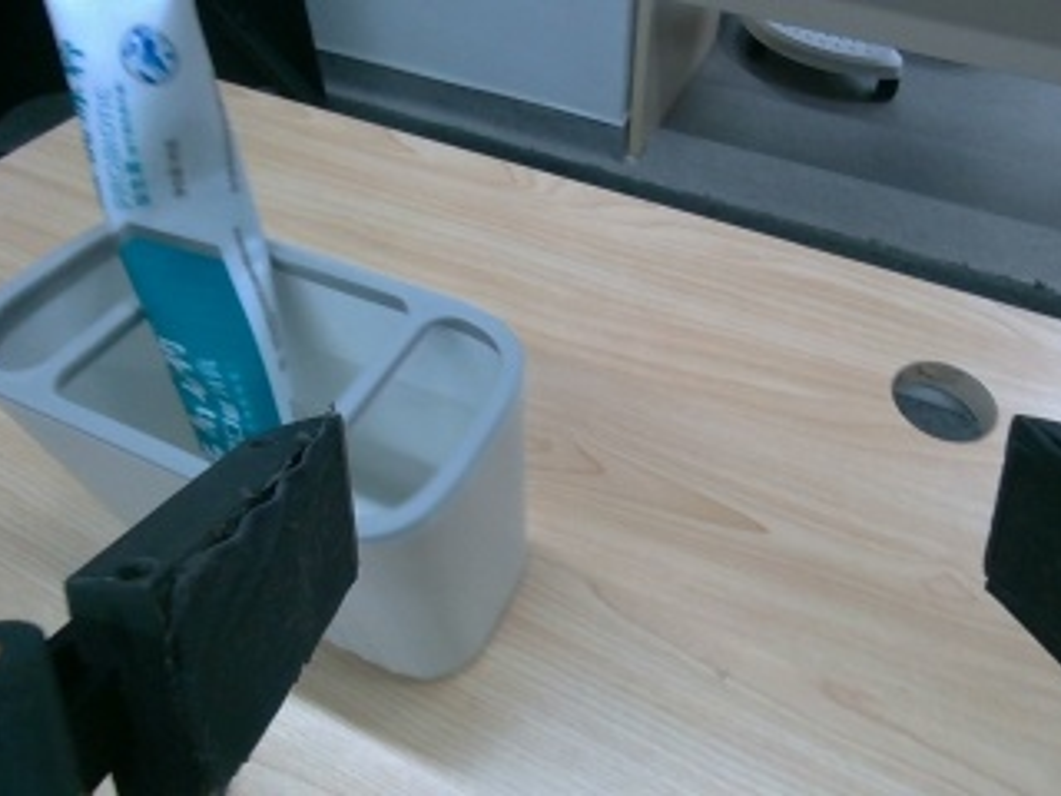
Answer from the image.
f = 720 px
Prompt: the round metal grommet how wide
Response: Approximately 4.9 cm.

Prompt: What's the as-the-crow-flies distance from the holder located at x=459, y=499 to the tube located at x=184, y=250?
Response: Around 10.4 cm.

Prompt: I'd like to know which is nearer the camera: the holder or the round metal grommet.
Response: Going with the holder.

